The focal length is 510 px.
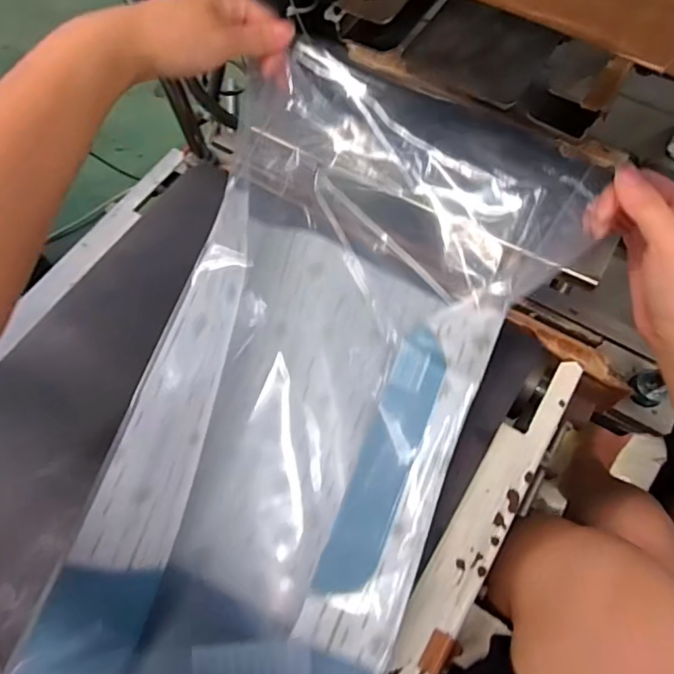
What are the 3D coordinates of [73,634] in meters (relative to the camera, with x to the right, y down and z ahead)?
(-0.147, 0.169, 0.301)

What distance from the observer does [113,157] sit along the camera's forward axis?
1.667 m

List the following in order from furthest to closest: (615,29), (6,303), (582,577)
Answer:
1. (582,577)
2. (6,303)
3. (615,29)

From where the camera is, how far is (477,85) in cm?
40.1

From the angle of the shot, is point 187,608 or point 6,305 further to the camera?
point 187,608

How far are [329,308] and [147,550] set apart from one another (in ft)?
0.627

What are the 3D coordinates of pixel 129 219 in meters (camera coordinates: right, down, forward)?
(-0.182, -0.104, 0.467)

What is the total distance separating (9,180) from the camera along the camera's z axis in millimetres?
281

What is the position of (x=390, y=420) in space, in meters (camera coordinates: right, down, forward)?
(0.038, 0.057, 0.343)

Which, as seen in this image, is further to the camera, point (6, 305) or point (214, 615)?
point (214, 615)

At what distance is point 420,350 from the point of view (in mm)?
351

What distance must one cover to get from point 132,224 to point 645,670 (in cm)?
50.0

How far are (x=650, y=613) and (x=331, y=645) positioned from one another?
0.196 meters

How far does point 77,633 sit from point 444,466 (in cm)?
23.5

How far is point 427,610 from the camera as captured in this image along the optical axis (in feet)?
1.075

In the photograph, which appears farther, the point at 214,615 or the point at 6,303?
the point at 214,615

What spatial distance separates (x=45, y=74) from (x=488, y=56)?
30.5cm

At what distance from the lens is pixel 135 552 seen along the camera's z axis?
309mm

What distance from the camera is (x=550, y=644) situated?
0.305m

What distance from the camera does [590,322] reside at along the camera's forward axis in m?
0.550

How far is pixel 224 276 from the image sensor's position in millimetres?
336

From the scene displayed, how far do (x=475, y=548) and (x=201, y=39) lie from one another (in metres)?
0.384

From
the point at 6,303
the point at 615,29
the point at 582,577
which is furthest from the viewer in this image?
the point at 582,577
